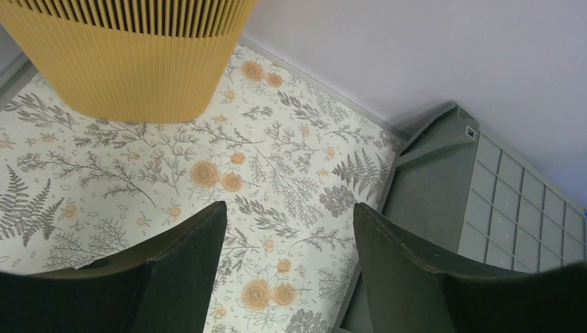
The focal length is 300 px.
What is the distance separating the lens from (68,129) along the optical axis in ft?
1.224

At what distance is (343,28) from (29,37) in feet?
1.253

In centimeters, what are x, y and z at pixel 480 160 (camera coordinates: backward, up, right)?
(-42.1, 1.3, 26.4)

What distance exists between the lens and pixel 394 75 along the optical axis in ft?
1.666

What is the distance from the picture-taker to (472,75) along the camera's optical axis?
0.461m

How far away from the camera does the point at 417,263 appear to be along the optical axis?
0.249 ft

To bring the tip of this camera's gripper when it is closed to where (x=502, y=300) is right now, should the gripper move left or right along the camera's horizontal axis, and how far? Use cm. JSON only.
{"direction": "right", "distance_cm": 3.6}

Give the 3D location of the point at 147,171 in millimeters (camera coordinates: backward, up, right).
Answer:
(-396, -3, -198)

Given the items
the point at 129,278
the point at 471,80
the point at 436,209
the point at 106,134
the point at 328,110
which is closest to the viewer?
the point at 129,278

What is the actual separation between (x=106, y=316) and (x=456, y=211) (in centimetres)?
41.6

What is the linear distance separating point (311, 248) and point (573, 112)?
46.4cm

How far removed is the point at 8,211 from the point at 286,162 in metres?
0.348

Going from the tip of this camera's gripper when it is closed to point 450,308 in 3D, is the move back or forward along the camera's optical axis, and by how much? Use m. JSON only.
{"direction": "back", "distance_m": 0.089}

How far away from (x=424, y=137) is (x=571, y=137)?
238 mm

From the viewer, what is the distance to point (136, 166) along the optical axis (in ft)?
1.288

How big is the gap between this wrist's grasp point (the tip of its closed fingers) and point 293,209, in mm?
320

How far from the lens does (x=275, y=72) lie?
1.741ft

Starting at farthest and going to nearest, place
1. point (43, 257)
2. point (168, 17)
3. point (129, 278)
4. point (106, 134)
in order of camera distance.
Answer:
point (106, 134) → point (43, 257) → point (168, 17) → point (129, 278)

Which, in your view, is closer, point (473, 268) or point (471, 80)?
point (473, 268)

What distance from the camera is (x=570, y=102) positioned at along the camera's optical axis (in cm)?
45.0

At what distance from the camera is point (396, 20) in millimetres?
422

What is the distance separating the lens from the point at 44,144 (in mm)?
358

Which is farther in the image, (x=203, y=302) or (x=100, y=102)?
(x=100, y=102)

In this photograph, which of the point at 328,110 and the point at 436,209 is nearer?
the point at 436,209

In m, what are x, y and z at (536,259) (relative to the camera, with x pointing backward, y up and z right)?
(-0.413, -0.125, 0.340)

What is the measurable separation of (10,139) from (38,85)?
0.077 meters

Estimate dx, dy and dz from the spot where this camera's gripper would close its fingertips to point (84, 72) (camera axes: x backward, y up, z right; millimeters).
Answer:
(-139, 114, -204)
